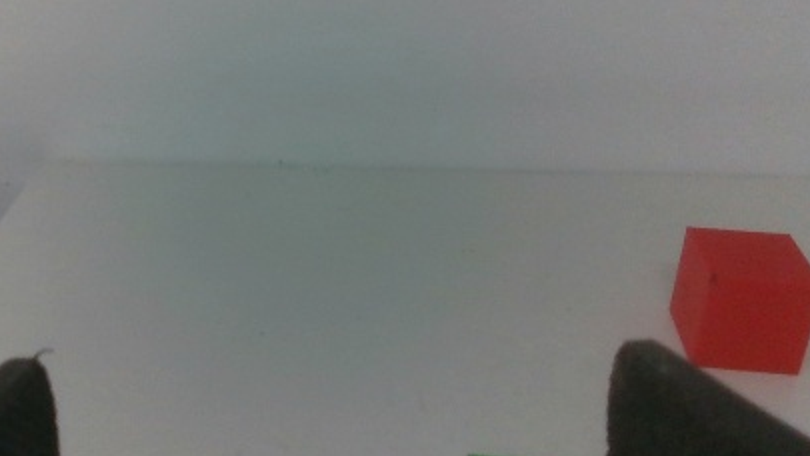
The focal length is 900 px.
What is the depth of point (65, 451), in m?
0.38
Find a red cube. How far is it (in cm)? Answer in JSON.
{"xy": [749, 285], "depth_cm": 42.5}
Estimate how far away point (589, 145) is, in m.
0.65
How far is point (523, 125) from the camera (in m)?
0.64
